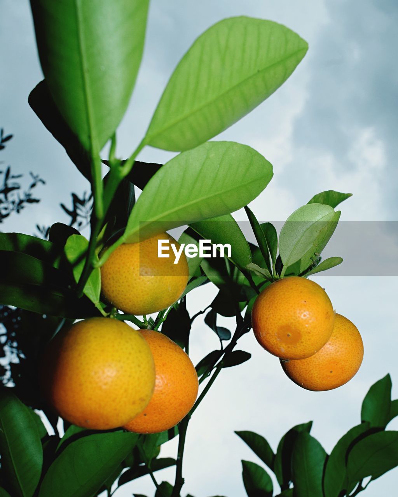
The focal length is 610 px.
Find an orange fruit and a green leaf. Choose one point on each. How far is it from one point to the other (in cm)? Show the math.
Orange fruit: pixel (98, 373), depth ≈ 23.7 cm
Green leaf: pixel (224, 81), depth ≈ 23.5 cm
Gap across the image ≈ 12.2 cm
Depth gap = 23.7 − 23.5 = 0.2 cm
Distance = √(gap across the image² + depth gap²) = √(12.2² + 0.2²) = 12.2 cm
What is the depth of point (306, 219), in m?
0.336
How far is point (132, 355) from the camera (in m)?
0.241
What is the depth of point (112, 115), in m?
0.211
